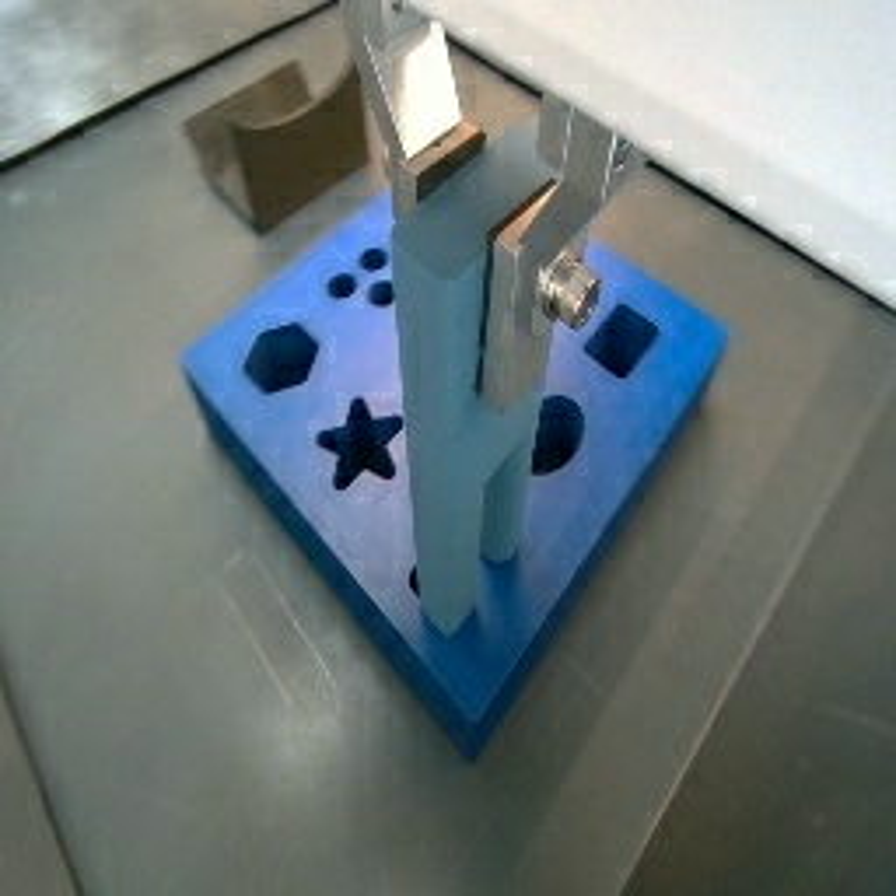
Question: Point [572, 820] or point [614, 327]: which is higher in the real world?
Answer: point [614, 327]

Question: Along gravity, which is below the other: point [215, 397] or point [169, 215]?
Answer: point [169, 215]

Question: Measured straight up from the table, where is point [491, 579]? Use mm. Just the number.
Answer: 50

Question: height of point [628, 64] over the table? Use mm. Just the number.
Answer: 241

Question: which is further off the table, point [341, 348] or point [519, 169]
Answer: point [519, 169]

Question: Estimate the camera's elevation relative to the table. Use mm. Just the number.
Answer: 277

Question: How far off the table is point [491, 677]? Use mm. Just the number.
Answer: 49

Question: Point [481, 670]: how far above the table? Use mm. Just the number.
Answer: 49

